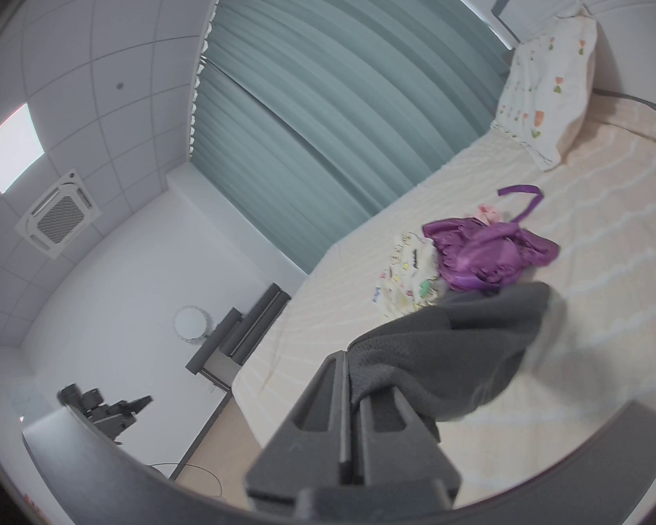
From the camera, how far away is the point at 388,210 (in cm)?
126.9

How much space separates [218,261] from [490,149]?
3359mm

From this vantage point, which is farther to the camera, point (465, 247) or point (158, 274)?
point (158, 274)

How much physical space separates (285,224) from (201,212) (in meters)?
1.331

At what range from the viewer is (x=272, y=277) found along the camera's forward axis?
3.007 metres

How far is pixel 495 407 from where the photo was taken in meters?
0.174

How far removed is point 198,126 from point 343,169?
217.4cm

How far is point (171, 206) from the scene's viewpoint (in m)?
2.778

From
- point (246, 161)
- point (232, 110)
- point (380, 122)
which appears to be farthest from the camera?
point (246, 161)

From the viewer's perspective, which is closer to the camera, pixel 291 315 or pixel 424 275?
pixel 424 275

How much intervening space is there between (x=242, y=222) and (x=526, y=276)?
3.259 meters

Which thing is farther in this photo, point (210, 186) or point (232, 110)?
point (210, 186)

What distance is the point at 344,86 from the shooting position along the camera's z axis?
1167 mm

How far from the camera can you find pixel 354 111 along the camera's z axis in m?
1.282

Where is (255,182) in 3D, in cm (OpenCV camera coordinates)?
(-92.4, -98.3, 238.7)

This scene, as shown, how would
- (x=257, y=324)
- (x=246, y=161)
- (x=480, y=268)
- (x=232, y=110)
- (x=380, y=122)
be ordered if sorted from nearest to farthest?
(x=480, y=268), (x=380, y=122), (x=232, y=110), (x=246, y=161), (x=257, y=324)

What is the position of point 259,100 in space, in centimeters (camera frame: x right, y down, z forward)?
(-67.5, -150.0, 153.9)

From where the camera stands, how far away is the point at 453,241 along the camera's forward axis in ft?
1.096

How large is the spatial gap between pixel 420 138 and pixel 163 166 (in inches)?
132.41

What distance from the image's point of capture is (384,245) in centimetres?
88.8

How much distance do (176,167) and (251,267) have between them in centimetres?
204.6

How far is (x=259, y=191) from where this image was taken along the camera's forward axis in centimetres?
247.3

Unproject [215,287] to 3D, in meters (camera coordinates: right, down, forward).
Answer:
(-1.669, 0.389, 2.832)
